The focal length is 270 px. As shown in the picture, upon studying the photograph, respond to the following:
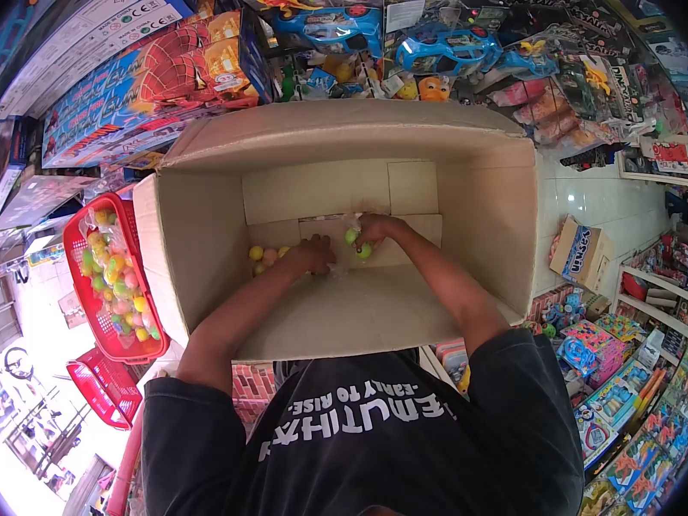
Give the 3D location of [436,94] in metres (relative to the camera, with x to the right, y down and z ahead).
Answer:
(0.280, -0.488, 0.645)

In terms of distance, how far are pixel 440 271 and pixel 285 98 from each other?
20.87 inches

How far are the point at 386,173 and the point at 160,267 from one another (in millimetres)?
543

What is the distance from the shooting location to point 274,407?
0.273m

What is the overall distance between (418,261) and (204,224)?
1.310 ft

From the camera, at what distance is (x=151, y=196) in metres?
0.272

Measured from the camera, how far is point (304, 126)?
0.266 m

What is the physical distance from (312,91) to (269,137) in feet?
1.208

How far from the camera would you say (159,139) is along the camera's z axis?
369mm

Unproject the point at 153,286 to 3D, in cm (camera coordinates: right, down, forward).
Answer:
(-31.0, 4.6, 34.9)

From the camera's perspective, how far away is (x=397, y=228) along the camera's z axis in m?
0.482

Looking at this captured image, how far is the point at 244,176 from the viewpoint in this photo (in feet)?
1.993

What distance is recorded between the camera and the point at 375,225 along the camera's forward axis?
1.743 feet

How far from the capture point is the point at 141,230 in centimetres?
33.0

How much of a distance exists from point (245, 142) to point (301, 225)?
0.401 m

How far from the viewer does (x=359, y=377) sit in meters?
0.298

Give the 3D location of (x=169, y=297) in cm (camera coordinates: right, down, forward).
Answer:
(-24.5, 5.6, 31.1)
